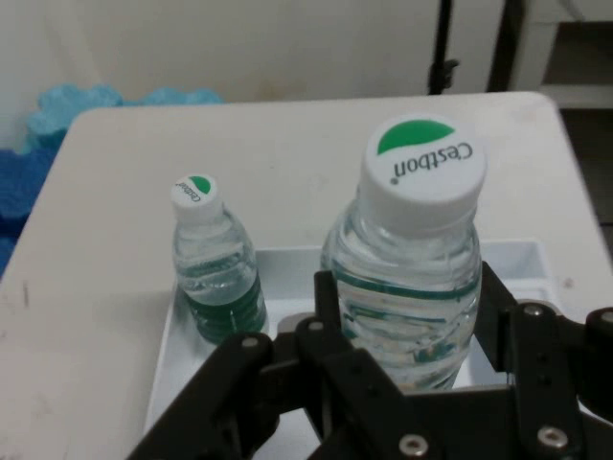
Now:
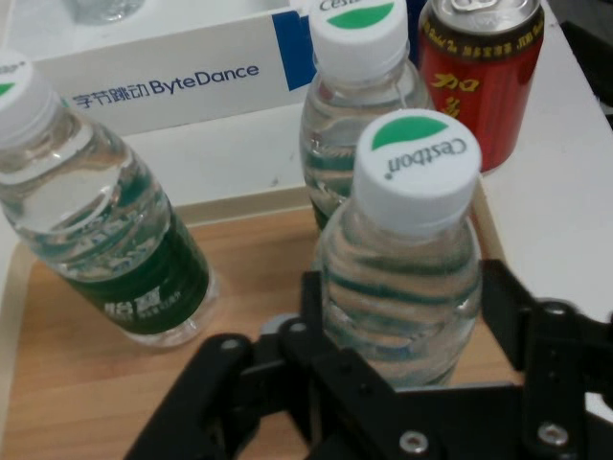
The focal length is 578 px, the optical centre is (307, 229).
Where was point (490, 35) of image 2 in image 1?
out of view
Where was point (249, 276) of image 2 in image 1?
out of view
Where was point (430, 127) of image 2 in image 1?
moved
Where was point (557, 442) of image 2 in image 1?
on the gripper
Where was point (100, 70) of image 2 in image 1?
out of view
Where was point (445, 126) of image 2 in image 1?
moved
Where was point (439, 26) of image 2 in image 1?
out of view
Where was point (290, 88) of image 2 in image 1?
out of view
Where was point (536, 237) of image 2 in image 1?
out of view
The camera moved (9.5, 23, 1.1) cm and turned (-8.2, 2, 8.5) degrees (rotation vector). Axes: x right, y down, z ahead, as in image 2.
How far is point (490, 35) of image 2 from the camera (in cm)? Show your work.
In image 1: out of view, so can't triangulate
Depth by eye ≈ 28.6 cm
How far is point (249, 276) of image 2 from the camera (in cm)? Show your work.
In image 1: out of view, so can't triangulate
Depth by eye ≈ 35.6 cm
